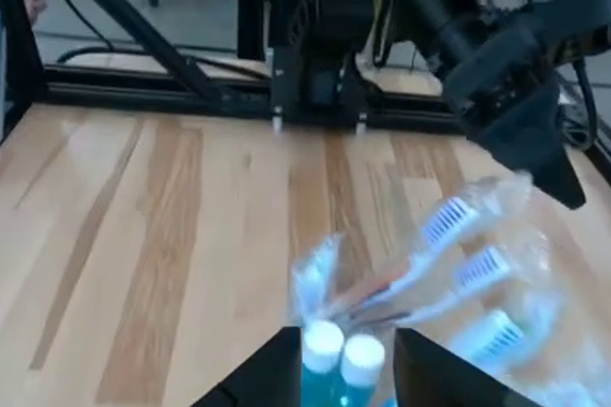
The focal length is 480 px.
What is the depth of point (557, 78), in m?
0.304
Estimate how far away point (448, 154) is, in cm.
59.0
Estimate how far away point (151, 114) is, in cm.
58.0
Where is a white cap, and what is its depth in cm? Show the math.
Pixel: (363, 360)
Endpoints: (359, 385), (367, 336)
Apparent size = √((367 - 359)² + (385 - 336)²) = 50 px
Physical size ≈ 2.7 cm
Distance = focal length · physical size / apparent size = 480 · 2.7 / 50 = 25.9 cm
